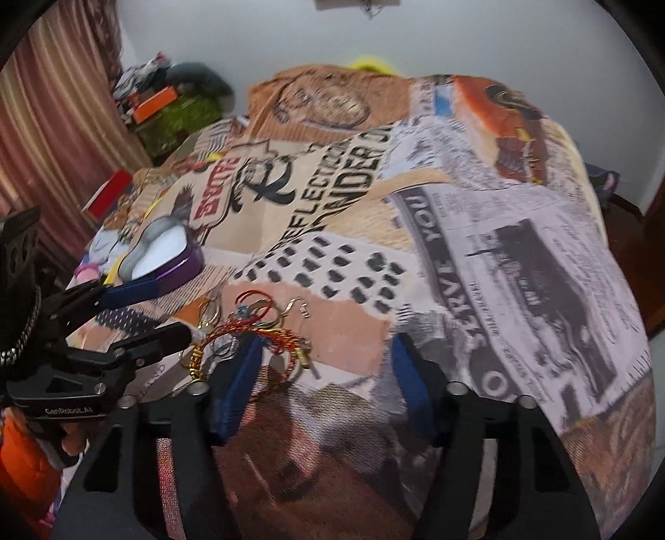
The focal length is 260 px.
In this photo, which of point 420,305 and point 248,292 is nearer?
point 420,305

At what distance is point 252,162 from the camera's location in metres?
0.33

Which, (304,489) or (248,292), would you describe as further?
(248,292)

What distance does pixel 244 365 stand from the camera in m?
0.09

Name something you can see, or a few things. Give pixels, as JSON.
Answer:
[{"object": "striped curtain", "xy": [50, 137]}]

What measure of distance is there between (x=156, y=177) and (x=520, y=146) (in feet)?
3.72

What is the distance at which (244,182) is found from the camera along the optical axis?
1.015ft

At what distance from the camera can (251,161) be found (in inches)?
12.92

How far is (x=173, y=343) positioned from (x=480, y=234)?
23.6 centimetres

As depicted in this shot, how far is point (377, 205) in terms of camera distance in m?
0.19

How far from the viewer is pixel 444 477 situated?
0.04 m

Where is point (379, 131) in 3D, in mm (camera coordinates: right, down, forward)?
(80, -207, 324)

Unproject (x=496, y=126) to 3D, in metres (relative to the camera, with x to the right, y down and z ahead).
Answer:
(0.366, -0.315, 0.385)

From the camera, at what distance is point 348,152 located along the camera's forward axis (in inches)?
11.68

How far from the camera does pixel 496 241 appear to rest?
177 millimetres

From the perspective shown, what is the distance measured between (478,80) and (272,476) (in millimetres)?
824

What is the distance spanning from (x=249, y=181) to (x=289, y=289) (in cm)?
20.8

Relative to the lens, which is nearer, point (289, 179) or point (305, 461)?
point (305, 461)
